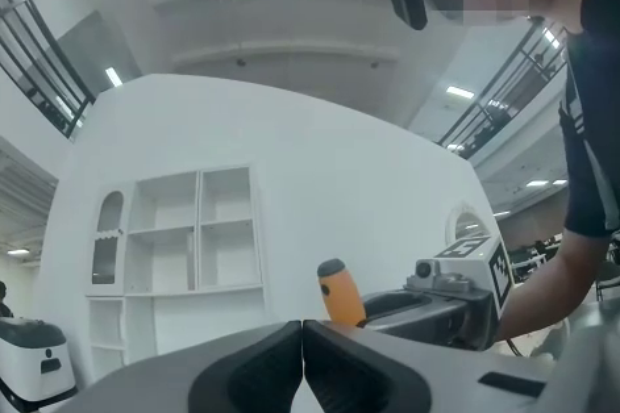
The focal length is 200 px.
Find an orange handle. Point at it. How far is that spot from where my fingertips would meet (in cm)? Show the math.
Where the fingertips would meet: pixel (308, 319), depth ≈ 11.0 cm
Orange handle: pixel (341, 296), depth ≈ 13.6 cm
Forward = object depth − fingertip depth = 13.6 − 11.0 = 2.6 cm
Right of the fingertips ≈ 2.5 cm
Down from the fingertips ≈ -0.4 cm
Straight-line distance = √(forward² + right² + down²) = √(2.6² + 2.5² + (-0.4)²) = 3.6 cm
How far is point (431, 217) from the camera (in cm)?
133.4
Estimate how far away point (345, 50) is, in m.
3.727
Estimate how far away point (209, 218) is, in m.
1.073
